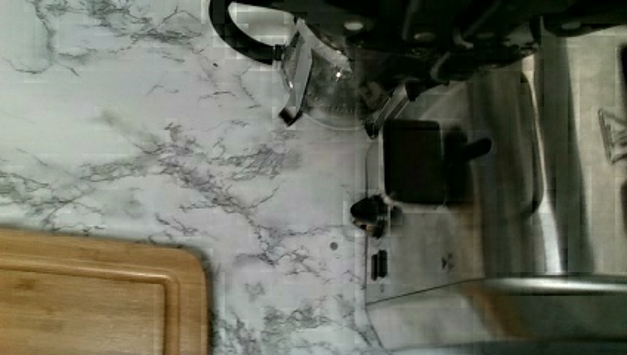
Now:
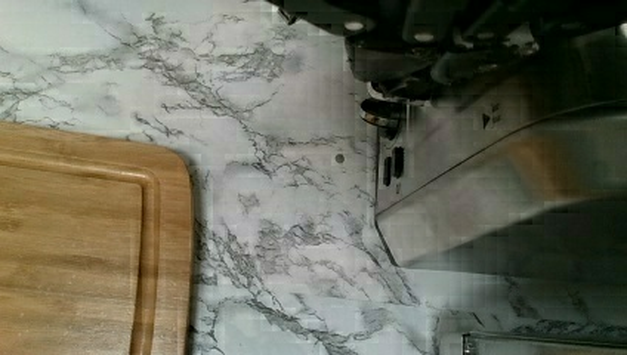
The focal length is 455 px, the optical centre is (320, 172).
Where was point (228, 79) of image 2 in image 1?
[236, 178]
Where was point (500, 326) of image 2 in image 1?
out of view
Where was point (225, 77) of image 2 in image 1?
[233, 177]
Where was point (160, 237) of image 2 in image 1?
[180, 331]
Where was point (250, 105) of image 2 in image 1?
[255, 202]
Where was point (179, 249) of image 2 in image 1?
[196, 342]
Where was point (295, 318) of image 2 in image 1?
out of view
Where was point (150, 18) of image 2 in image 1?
[167, 127]
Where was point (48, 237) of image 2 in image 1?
[85, 335]
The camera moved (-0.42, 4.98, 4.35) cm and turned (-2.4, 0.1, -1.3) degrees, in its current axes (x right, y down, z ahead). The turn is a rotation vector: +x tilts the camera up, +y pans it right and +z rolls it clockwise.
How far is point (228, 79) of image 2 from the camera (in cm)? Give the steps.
Same point in image 1: (236, 178)
Lens distortion: small
With the camera's turn undone = (236, 178) rotated by (2.4, -0.1, 1.3) degrees = (235, 157)
Parallax in y = 157 - 79 = 78 px
Pixels from centre = 157 - 172 = -15 px
Depth = (focal length · move down - pixels from centre · move ahead) / parallax = (455 · 4.98 - (-15) · 4.35) / 78 = (2265.9 - (-65.25)) / 78 = 2331.15 / 78 = 29.9 cm
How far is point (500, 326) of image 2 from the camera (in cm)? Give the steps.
Same point in image 1: out of view, so can't triangulate
Depth by eye ≈ 28.0 cm
